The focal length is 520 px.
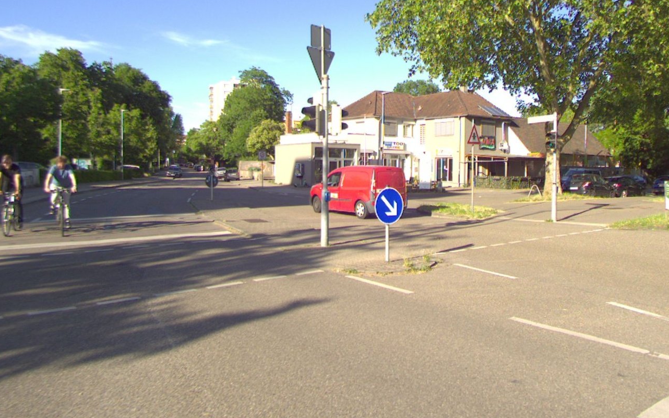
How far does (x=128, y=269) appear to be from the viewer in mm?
8391

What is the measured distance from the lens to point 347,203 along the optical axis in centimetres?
1811

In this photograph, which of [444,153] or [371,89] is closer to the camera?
[444,153]

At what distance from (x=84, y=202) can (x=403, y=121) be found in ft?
119

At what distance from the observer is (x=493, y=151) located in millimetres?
47734

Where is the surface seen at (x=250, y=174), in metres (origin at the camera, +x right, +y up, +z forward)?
(-11.28, 4.58, 70.69)

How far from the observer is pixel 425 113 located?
5167cm

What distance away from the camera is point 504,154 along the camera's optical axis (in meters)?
44.2

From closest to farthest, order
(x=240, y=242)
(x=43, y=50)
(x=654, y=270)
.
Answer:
1. (x=654, y=270)
2. (x=240, y=242)
3. (x=43, y=50)

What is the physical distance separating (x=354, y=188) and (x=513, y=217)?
5439mm

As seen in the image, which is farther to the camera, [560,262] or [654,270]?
[560,262]

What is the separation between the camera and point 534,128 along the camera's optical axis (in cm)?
5259

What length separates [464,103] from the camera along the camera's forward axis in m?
48.3

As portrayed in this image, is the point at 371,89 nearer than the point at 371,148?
No

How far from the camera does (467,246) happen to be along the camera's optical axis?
10.7 meters

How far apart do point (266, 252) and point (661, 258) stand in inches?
278

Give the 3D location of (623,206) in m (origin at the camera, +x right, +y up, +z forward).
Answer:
(11.51, 0.09, 20.16)

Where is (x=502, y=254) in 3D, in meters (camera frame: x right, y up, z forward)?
(3.11, -0.81, 9.49)

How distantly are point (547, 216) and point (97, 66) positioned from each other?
7072 cm

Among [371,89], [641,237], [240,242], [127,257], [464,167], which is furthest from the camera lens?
[371,89]

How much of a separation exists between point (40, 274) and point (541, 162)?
4674cm

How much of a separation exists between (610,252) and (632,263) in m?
1.17

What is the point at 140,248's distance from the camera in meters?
10.2
